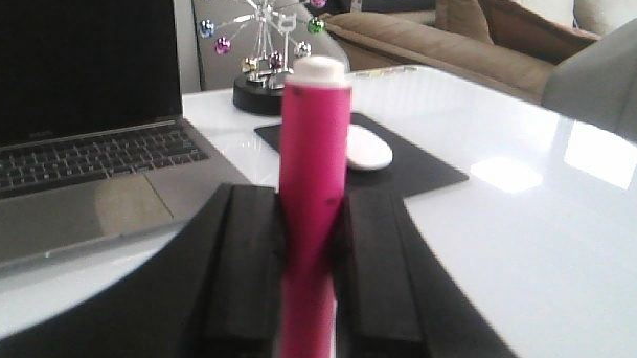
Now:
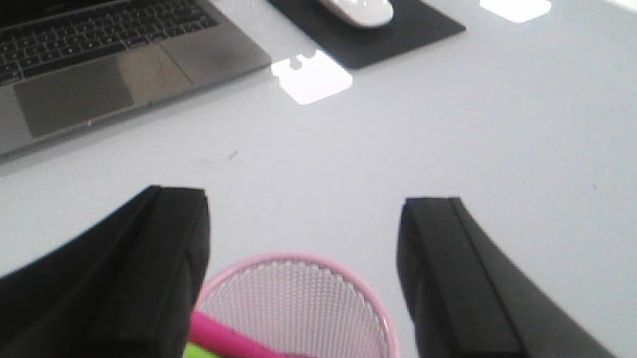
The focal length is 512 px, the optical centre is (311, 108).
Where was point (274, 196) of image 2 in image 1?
hidden
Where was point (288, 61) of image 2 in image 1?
hidden
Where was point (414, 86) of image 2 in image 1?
hidden
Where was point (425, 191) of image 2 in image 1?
out of view
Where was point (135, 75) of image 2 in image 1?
[111, 205]
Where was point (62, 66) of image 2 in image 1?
[33, 192]
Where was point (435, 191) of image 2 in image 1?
out of view
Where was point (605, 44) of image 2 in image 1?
[616, 201]
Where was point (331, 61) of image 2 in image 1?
hidden
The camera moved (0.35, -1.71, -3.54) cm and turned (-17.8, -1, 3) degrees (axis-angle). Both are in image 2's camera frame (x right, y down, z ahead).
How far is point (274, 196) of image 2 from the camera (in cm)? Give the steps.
Same point in image 1: hidden, so can't triangulate
Estimated depth: about 39.0 cm
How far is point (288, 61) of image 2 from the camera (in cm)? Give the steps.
Same point in image 1: hidden, so can't triangulate
Estimated depth: about 53.1 cm
